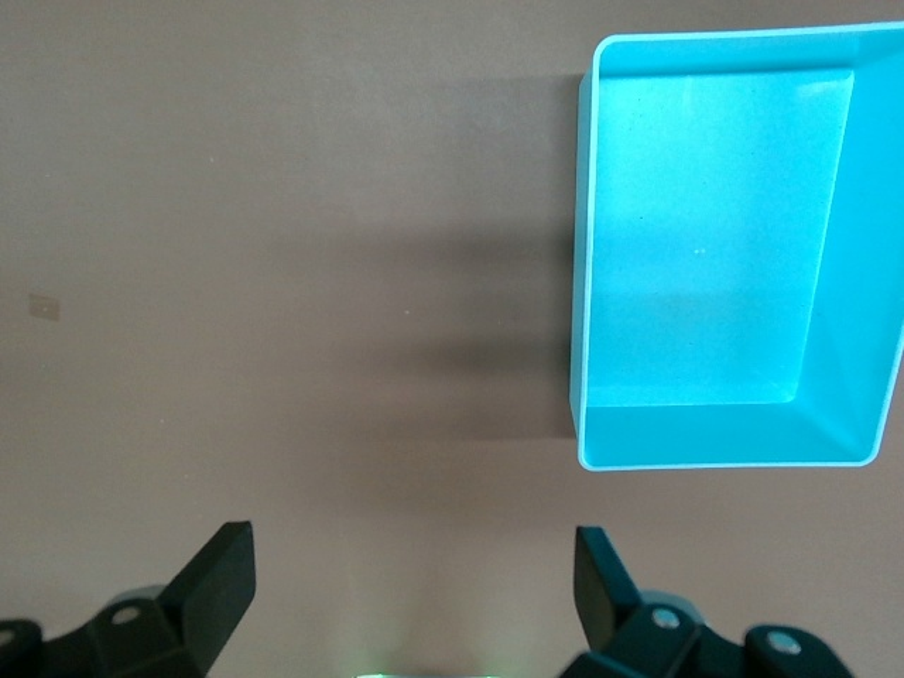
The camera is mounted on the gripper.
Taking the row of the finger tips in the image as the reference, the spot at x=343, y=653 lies below it.
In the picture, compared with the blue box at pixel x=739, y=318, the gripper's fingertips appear lower.
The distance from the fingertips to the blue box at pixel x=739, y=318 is 44.4 cm.
